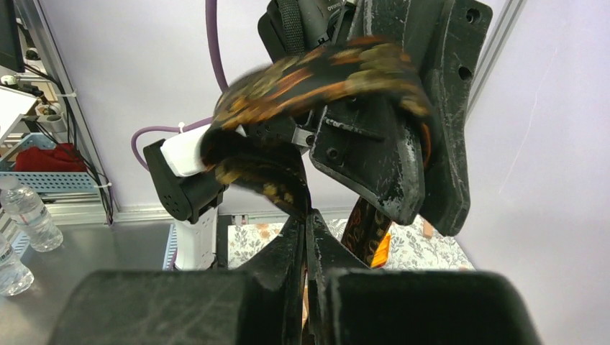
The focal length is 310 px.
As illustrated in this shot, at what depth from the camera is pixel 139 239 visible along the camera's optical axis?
0.851 meters

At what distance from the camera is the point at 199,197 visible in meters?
0.454

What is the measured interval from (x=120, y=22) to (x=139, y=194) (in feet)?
1.559

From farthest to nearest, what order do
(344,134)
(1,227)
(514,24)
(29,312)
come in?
1. (1,227)
2. (514,24)
3. (29,312)
4. (344,134)

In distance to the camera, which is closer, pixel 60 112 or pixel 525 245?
pixel 60 112

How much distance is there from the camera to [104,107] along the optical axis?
28.43 inches

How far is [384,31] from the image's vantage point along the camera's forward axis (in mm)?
140

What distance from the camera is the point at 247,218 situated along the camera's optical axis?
97.3 centimetres

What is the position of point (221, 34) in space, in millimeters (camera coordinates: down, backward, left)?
(-307, -668, 186)

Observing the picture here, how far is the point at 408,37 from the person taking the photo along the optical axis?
0.143 m

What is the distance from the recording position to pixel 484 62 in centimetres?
82.2

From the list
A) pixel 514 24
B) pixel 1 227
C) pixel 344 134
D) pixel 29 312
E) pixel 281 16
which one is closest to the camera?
pixel 344 134

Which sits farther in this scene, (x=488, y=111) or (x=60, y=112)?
(x=488, y=111)

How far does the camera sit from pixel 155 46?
2.166ft

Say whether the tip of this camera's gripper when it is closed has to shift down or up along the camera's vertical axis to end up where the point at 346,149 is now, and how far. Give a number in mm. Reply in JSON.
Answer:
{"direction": "up", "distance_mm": 29}

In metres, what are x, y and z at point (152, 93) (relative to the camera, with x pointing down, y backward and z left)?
(-0.194, -0.722, 0.364)

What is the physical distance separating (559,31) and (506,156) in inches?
11.52

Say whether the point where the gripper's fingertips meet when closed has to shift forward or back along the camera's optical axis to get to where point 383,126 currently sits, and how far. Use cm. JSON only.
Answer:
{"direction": "back", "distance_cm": 3.7}

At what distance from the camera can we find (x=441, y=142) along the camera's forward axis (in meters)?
0.112

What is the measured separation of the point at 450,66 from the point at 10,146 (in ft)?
4.348

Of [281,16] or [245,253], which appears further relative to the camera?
[245,253]

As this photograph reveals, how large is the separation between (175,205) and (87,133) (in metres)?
0.466

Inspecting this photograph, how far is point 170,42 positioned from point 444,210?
0.717m

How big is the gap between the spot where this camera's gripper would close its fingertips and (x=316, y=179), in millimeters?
850

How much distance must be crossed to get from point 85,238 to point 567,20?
1.248m

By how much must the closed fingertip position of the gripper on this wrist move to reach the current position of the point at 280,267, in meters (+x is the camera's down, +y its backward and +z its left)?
(0.004, 0.072, 0.006)

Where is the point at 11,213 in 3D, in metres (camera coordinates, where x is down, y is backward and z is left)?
(0.085, -0.694, 0.668)
